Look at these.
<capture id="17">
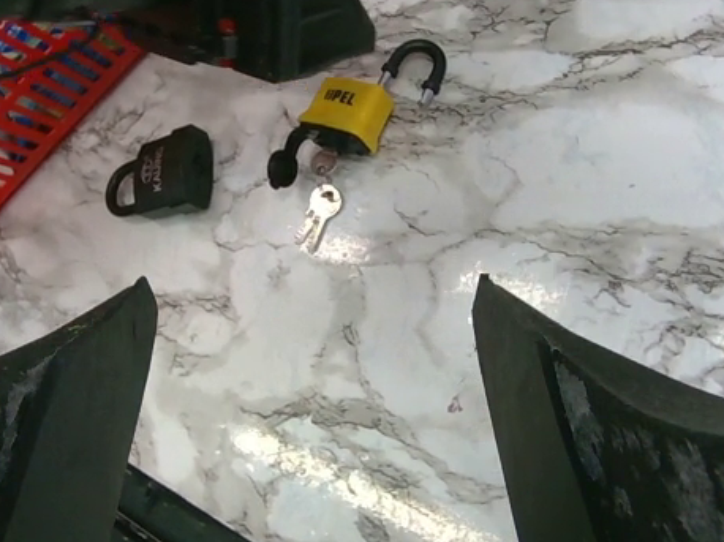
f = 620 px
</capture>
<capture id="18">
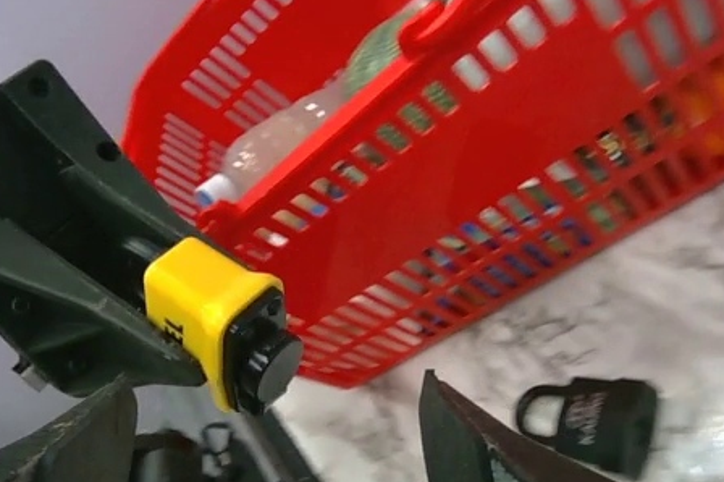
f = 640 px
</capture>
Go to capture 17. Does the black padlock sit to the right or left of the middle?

left

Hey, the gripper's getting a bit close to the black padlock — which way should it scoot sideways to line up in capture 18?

right

